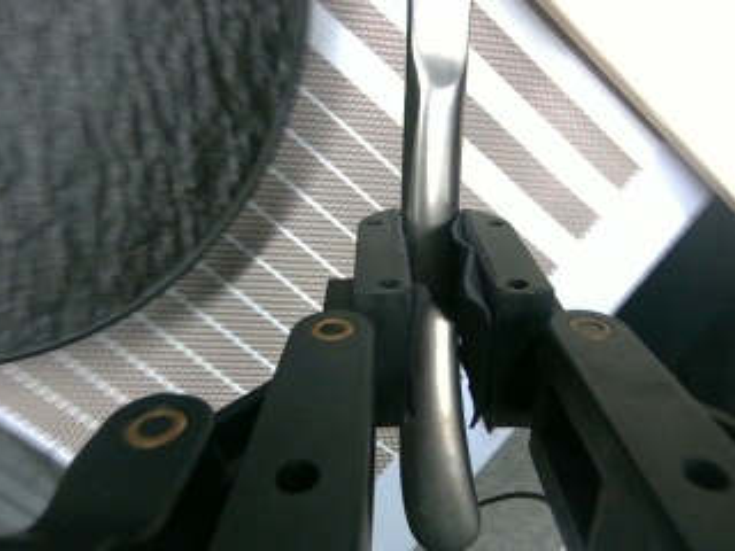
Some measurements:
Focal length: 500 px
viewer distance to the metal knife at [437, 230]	10.4 cm
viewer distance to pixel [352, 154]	16.3 cm
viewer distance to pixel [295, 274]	16.8 cm
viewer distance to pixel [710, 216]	17.6 cm
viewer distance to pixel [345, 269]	17.0 cm
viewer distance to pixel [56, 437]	17.0 cm
